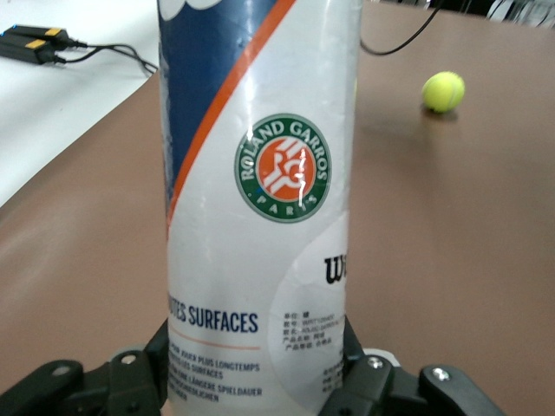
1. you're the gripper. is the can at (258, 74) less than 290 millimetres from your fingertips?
yes
